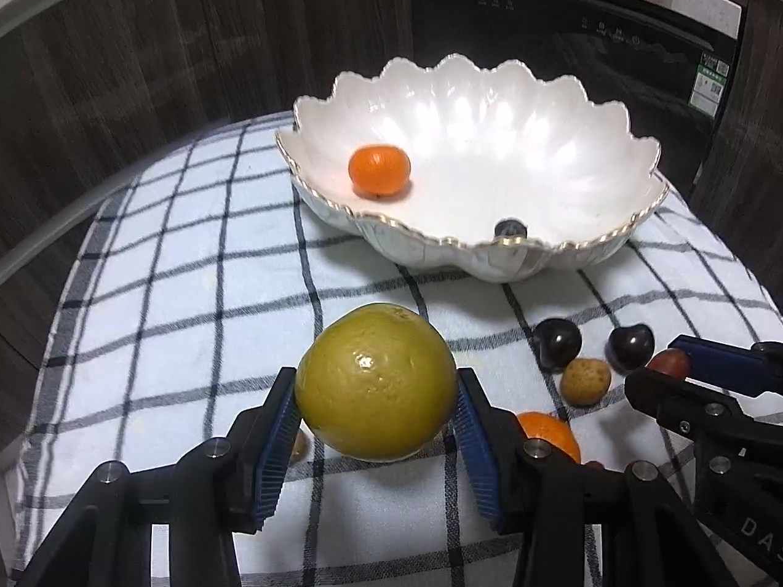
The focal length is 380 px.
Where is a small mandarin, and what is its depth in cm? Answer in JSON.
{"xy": [378, 168], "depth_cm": 26.2}
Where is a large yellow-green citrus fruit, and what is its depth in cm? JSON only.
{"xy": [374, 385], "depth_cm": 9.2}
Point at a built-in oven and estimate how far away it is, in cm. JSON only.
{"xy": [648, 41], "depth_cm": 33.4}
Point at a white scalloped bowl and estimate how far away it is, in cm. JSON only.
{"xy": [497, 144], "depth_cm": 33.2}
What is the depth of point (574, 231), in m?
0.239
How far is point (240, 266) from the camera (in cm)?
25.4
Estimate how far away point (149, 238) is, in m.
0.283
